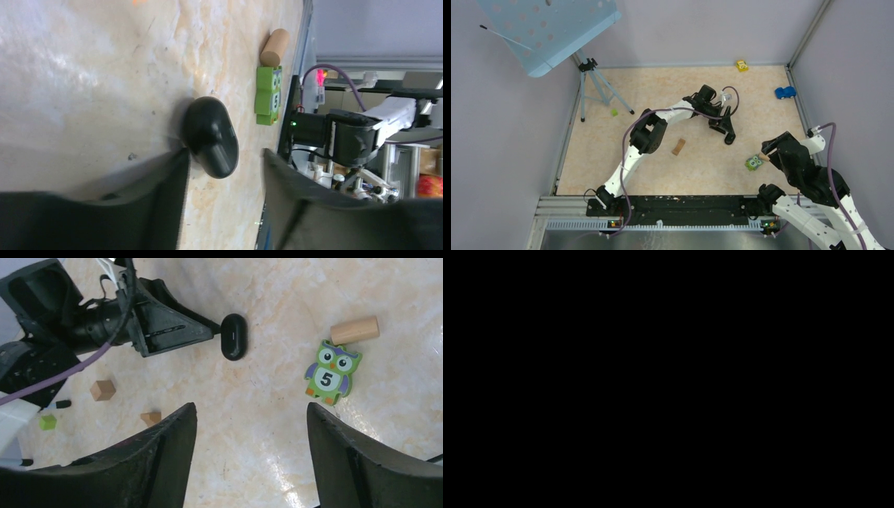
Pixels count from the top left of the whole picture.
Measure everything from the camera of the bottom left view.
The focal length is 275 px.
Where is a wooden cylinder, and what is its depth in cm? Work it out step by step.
Location: (355, 330)
Edge pixels: (331, 336), (378, 325)
Apparent size = √((378 − 331)² + (336 − 325)²) = 48 px
Physical size ≈ 5.1 cm
Distance = focal length × physical size ÷ apparent size = 275 × 5.1 ÷ 48 = 29.2 cm
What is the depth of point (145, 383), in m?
0.505
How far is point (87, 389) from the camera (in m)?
0.597
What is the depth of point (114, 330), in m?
0.313
